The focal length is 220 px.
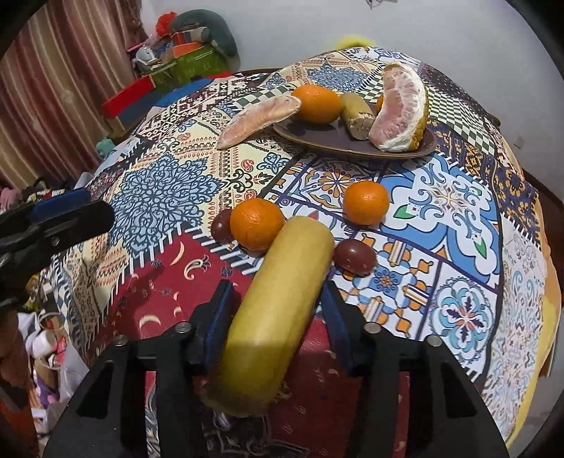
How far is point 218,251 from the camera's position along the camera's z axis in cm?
15.1

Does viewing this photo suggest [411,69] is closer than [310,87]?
Yes

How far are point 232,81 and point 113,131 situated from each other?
3.000 feet

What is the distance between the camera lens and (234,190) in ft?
0.604

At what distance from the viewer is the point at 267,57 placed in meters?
1.173

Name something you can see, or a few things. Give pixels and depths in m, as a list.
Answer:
- long yellow fruit [271, 310]: 0.094 m

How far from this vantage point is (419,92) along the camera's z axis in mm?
146

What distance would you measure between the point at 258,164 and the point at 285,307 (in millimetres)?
149

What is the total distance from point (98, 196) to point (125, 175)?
106mm

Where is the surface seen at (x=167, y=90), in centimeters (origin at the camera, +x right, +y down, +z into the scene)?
(-78.7, -104.5, 119.7)

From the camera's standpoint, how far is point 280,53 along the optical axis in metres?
1.114

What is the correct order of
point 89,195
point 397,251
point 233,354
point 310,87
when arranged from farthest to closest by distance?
1. point 89,195
2. point 310,87
3. point 397,251
4. point 233,354

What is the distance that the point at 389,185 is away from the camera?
6.39 inches

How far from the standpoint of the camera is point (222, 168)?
20.3 centimetres

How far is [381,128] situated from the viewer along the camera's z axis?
0.590 ft

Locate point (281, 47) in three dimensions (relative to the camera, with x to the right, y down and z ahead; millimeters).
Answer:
(43, -1253, 1065)

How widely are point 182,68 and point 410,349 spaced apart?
5.303 feet

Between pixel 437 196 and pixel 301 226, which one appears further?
pixel 437 196
